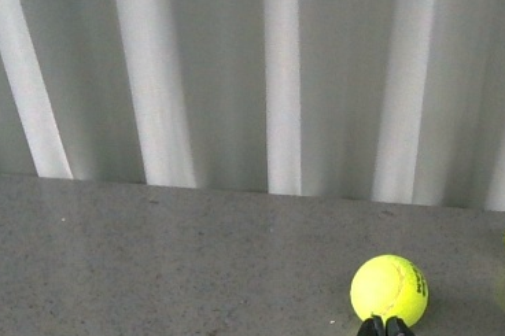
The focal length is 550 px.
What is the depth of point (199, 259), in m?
0.56
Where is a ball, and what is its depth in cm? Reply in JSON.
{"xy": [387, 288], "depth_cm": 45.3}
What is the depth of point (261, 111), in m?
0.64
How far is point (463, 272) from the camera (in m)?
0.57
